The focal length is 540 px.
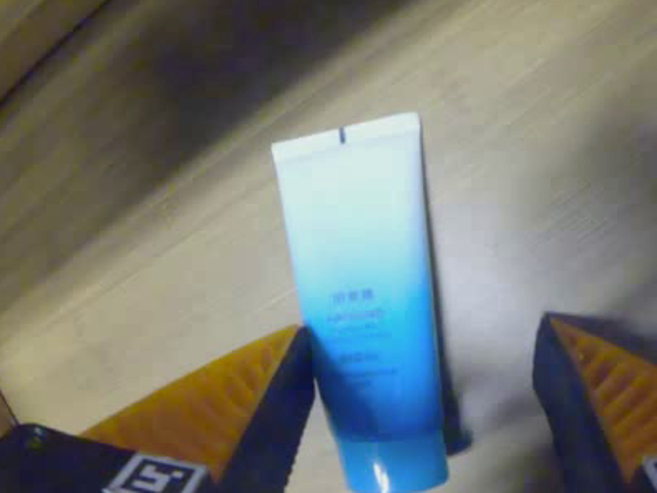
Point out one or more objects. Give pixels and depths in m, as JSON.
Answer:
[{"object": "white-to-blue tube", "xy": [362, 296], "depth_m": 0.157}]

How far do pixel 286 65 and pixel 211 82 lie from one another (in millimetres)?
32

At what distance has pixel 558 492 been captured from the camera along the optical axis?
0.151 meters

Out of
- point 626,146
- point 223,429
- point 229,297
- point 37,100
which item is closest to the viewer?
point 223,429

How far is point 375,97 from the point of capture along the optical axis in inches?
6.66

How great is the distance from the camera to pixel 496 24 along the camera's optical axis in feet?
0.508

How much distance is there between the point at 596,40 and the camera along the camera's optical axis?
143 mm

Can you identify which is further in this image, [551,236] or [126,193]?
[126,193]

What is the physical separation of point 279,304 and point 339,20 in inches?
4.47

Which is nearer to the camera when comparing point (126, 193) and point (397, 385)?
point (397, 385)

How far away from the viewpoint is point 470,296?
0.521 feet

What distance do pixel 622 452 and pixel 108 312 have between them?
0.193 meters

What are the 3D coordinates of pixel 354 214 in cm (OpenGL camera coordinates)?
(0.7, 1.0, -16.0)

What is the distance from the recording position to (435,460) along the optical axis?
153 mm

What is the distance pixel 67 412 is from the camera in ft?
0.735

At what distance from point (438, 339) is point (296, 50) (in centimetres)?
12.1

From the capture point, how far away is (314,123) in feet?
0.582

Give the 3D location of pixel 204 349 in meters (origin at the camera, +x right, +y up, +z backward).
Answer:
(-0.046, -0.045, -0.195)
